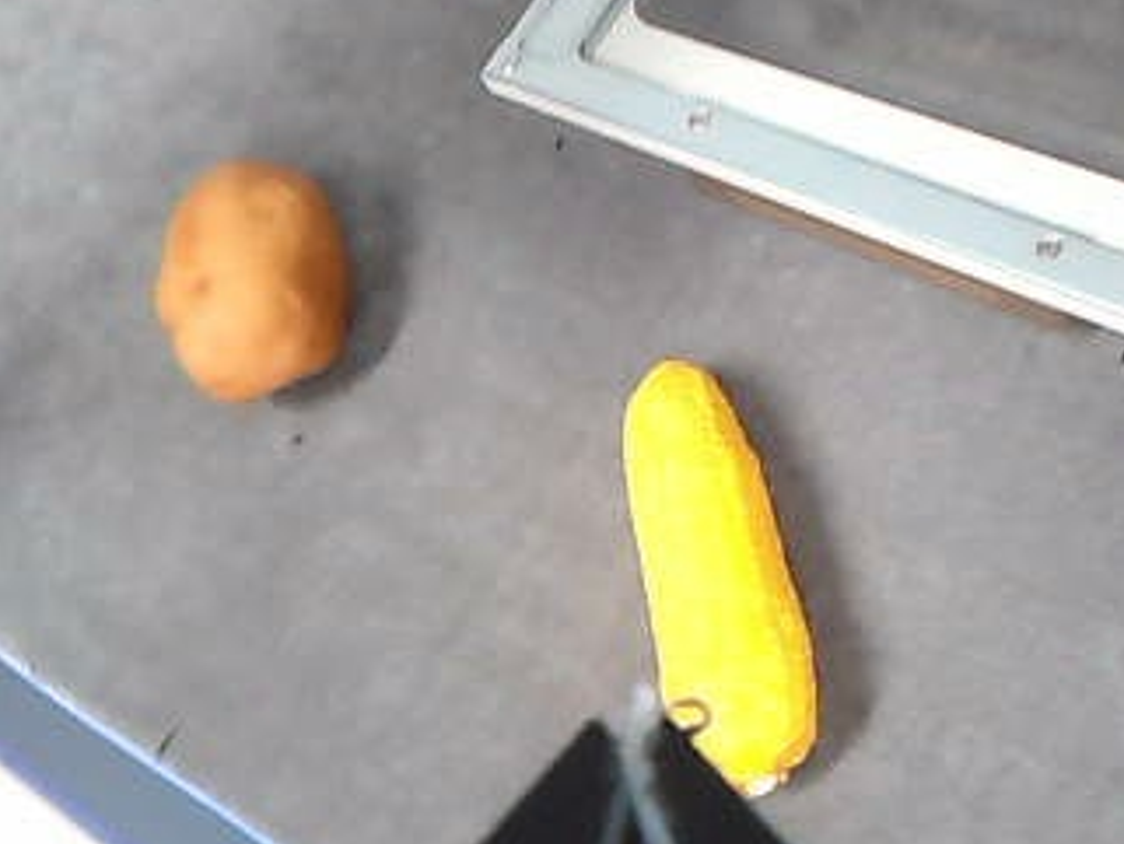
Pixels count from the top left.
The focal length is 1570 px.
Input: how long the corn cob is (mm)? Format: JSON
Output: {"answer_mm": 132}
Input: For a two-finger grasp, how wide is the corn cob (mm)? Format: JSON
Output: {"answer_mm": 40}
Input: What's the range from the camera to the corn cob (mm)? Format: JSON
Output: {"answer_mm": 433}
